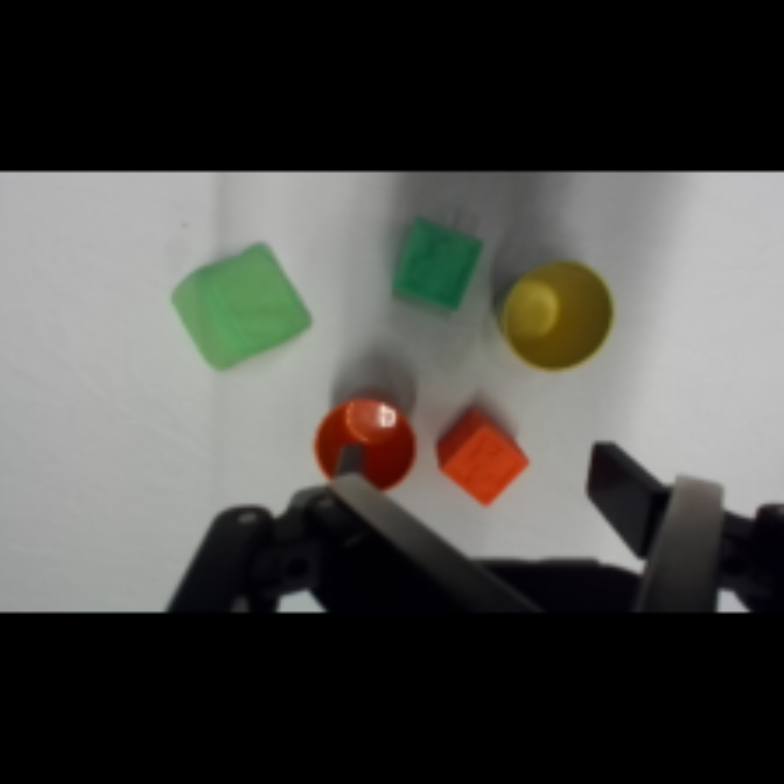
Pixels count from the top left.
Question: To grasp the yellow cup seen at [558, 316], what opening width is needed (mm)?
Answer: 85 mm

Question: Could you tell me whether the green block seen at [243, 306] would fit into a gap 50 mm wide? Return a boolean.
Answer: false

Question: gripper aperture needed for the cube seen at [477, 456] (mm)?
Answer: 67 mm

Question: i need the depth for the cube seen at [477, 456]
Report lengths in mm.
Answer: 363 mm

